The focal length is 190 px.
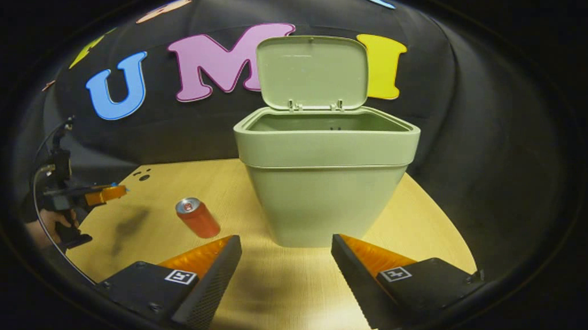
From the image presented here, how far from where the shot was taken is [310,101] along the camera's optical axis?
326 mm

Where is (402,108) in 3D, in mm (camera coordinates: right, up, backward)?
(392, 235, -537)

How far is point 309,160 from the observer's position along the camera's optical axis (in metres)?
0.167

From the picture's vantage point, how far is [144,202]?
46.6 centimetres

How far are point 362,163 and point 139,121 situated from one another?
2.410ft

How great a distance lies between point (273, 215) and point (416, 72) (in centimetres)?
65.4

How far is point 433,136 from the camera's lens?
0.609 m

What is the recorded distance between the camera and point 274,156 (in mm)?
165

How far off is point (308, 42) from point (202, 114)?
0.430 m

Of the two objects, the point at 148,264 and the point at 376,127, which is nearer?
the point at 148,264

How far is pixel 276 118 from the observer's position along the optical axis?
0.335 meters

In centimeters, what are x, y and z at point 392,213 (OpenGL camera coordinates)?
(25.5, -13.6, -39.8)

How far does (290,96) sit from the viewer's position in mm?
320

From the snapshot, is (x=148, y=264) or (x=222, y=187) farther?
(x=222, y=187)

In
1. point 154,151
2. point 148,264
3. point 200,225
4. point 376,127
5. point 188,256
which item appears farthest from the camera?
point 154,151

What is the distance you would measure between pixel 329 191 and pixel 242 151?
107mm

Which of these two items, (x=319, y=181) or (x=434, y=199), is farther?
(x=434, y=199)

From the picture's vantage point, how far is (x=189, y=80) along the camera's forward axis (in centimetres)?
41.4

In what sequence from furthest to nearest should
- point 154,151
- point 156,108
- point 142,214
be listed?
point 154,151, point 156,108, point 142,214

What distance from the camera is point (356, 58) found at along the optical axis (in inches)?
10.36

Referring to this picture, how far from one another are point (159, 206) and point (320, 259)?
51.8 cm

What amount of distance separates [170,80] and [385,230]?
0.754m

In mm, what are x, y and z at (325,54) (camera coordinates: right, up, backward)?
(60, 227, -265)
